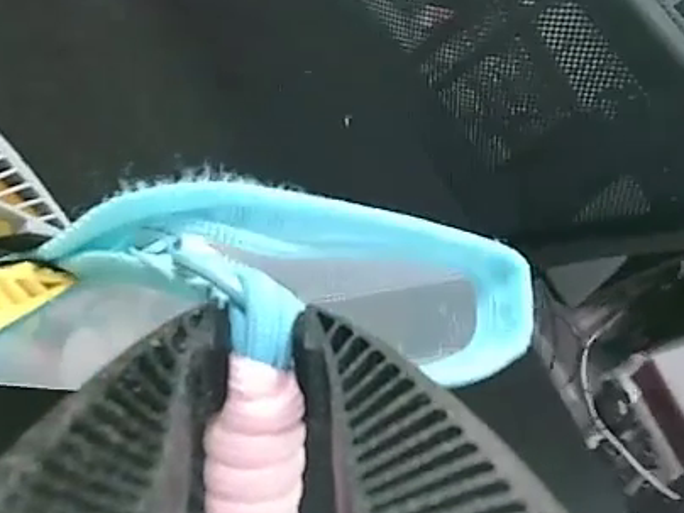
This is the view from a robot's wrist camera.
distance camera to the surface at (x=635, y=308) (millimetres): 1493
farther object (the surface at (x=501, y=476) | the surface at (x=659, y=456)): surface at (x=659, y=456)
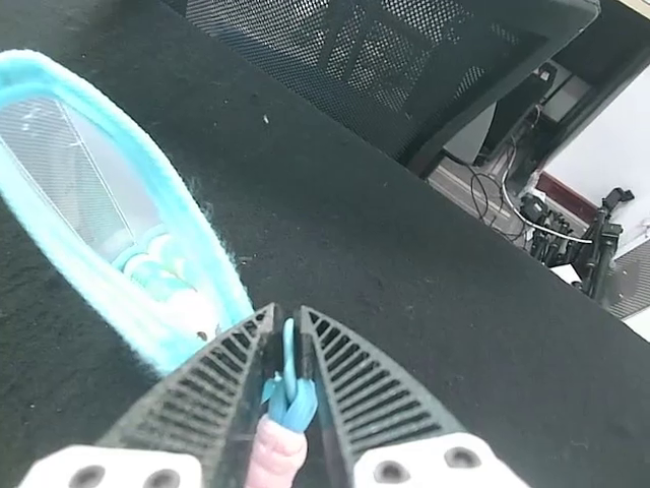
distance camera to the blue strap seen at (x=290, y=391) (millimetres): 130
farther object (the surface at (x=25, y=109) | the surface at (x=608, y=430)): surface at (x=608, y=430)
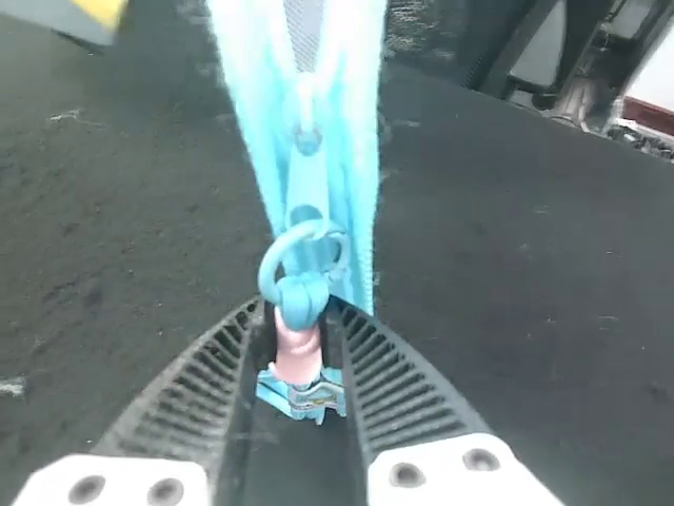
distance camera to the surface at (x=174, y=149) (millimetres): 350
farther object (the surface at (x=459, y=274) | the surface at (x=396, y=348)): surface at (x=459, y=274)
